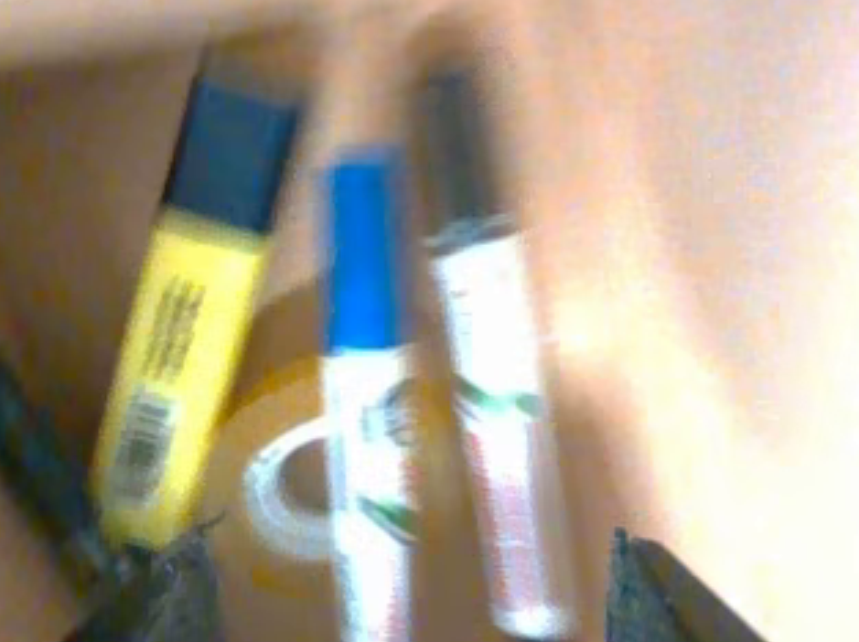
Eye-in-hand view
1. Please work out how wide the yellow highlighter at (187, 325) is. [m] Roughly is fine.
0.03
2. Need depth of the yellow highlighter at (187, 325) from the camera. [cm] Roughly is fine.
20
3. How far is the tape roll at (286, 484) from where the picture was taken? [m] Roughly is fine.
0.21
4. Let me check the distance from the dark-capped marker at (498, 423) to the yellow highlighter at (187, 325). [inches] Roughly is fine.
3
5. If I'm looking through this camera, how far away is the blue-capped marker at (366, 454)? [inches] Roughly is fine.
8
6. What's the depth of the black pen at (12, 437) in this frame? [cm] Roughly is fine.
19
